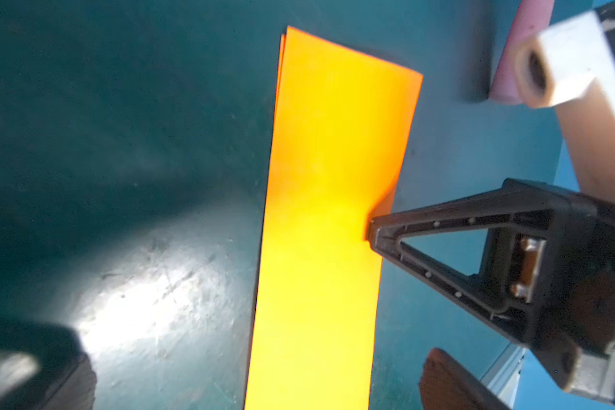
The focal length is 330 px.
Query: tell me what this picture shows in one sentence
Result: a folded strip of bright orange-yellow paper lies on a dark green surface, with a black triangular finger reaching over its right edge.
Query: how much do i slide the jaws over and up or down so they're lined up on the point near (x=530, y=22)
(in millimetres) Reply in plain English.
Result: 197 mm to the right and 71 mm up in the end effector's frame.
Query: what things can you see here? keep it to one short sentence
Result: a folded orange-yellow sheet, a dark green tabletop, a black gripper-like part, a white roll and a pink object.
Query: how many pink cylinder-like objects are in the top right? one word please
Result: one
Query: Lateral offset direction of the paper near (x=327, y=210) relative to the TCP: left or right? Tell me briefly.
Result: From what I can see, right.
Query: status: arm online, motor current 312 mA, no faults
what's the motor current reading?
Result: 312 mA
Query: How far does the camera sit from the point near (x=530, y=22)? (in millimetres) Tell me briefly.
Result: Roughly 234 mm.
